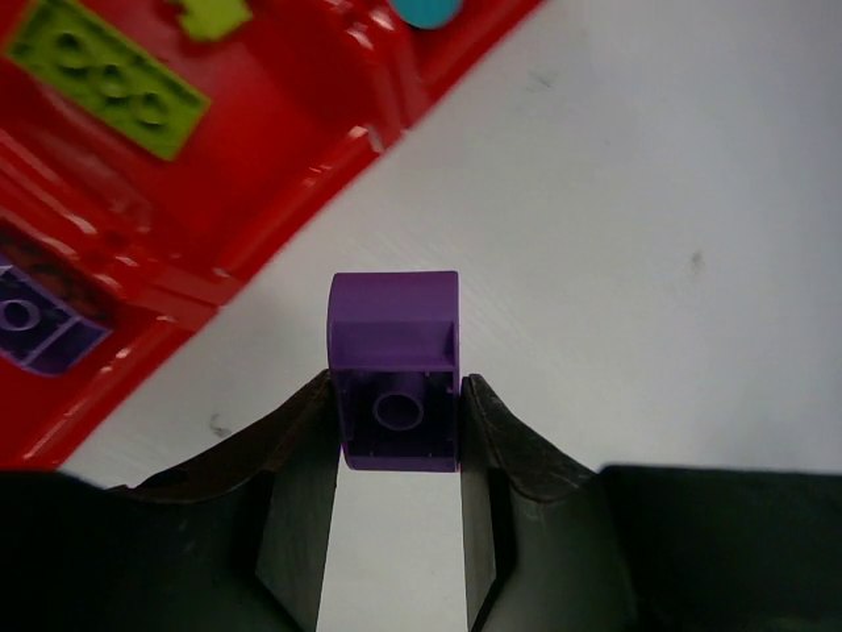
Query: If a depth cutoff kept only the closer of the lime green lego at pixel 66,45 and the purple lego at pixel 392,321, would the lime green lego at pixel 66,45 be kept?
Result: no
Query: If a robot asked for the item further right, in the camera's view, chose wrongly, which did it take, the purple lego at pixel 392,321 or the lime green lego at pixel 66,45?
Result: the lime green lego
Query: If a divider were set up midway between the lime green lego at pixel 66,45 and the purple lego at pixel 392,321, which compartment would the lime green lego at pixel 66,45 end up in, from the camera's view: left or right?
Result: left
